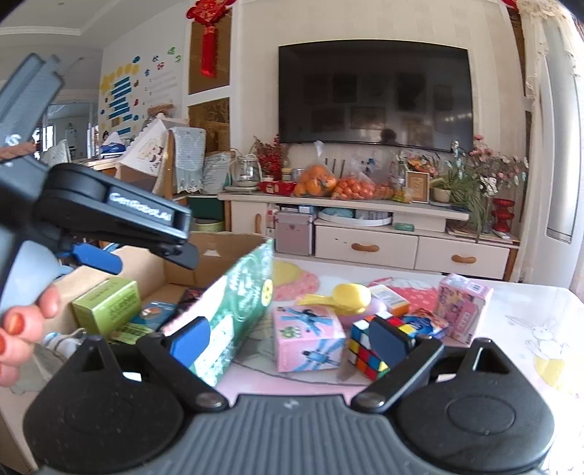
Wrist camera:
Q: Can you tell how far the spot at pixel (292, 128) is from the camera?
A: About 150.7 cm.
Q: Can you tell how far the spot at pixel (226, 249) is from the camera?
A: About 39.4 cm.
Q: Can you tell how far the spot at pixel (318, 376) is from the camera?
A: About 26.5 cm.
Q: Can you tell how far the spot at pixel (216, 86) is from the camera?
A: About 159.5 cm.
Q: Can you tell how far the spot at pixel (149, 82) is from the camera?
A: About 174.9 cm.
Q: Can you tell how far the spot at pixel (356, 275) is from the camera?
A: About 49.9 cm.
